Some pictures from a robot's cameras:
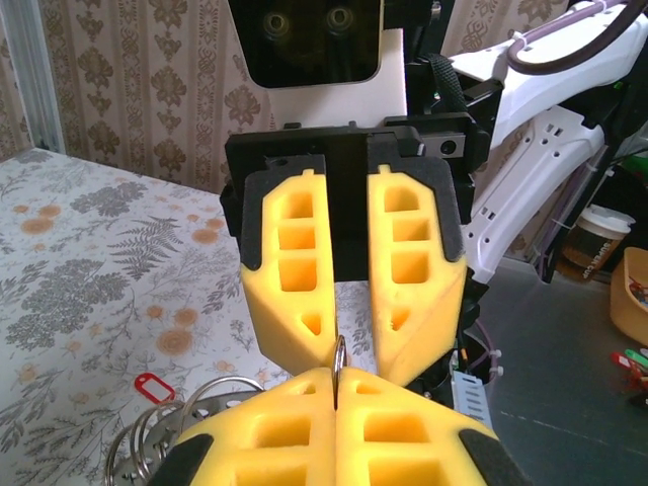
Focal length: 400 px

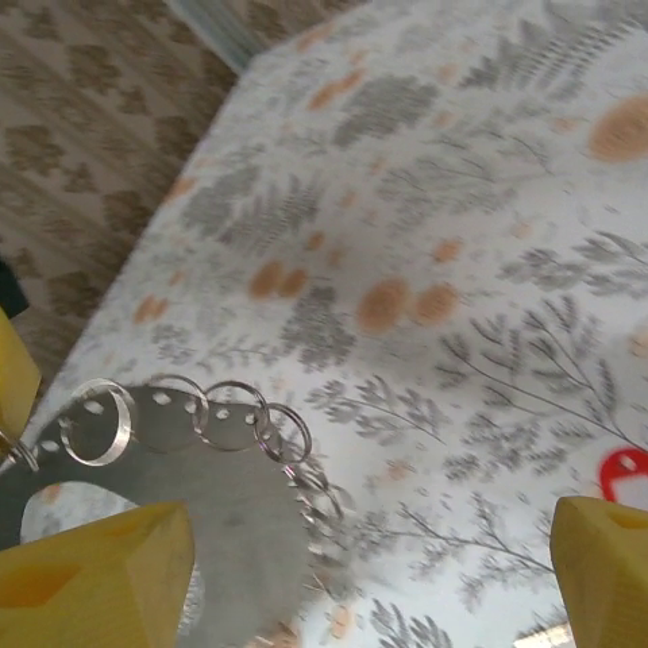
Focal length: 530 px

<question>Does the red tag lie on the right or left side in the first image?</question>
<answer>Left.</answer>
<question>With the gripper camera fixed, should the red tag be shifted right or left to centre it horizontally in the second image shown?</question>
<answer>Left.</answer>
